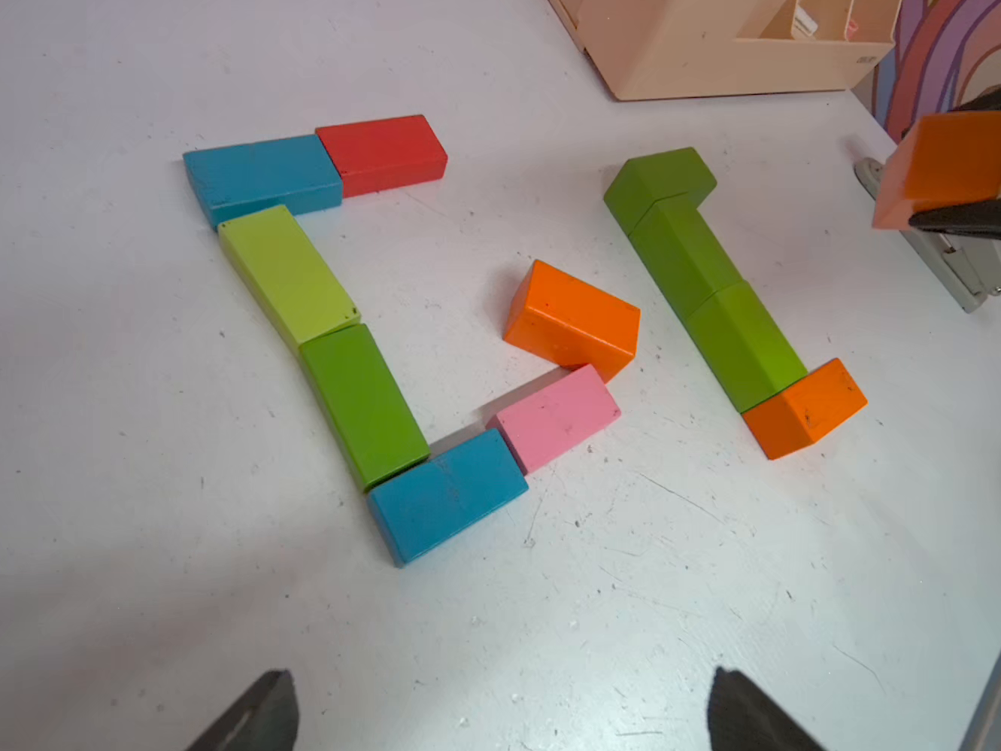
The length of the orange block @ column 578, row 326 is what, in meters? Approx. 0.063 meters.
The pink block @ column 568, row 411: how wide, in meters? Approx. 0.028 meters.
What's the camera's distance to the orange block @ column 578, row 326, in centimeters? Approx. 23.5 centimeters.
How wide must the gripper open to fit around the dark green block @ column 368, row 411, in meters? Approx. 0.029 meters.
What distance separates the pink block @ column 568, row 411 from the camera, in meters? Approx. 0.232 meters.
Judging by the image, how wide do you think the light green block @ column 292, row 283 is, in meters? Approx. 0.031 meters.
